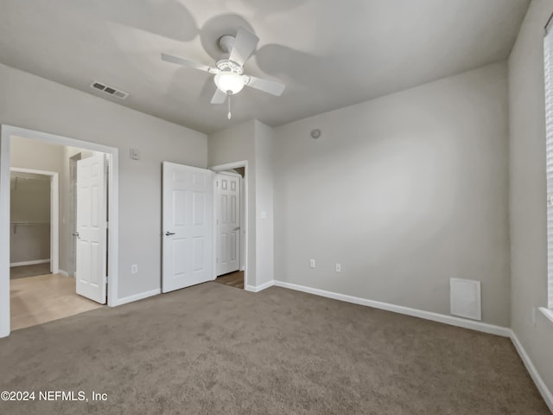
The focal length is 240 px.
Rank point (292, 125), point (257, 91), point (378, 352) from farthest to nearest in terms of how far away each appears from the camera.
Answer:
point (292, 125)
point (257, 91)
point (378, 352)

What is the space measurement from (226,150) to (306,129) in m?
1.42

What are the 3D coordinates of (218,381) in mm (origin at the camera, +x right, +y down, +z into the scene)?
(-425, 1269, 1726)

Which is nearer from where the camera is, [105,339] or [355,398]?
[355,398]

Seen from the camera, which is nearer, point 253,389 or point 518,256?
point 253,389

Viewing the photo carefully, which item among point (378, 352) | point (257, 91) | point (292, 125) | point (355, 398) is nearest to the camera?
point (355, 398)

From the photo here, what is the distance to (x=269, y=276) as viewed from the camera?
13.0ft

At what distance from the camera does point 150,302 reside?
3.29m

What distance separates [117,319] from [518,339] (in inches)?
159

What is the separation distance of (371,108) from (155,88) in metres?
2.72

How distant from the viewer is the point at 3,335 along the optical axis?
92.0 inches

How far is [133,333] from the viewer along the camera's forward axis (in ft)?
7.95

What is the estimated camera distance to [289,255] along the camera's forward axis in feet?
12.7

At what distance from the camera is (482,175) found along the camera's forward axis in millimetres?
2447

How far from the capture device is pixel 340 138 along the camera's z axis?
339cm

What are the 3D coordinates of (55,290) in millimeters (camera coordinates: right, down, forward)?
(-3541, 1337, 3797)

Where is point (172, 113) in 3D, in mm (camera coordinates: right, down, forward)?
(-1545, -1391, 3512)

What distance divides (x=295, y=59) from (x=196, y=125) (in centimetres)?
229

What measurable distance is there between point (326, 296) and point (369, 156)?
2.08 m

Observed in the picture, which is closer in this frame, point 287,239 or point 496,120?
point 496,120

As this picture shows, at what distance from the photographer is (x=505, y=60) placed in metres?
2.35

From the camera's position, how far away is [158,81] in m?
2.65

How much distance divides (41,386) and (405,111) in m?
4.24
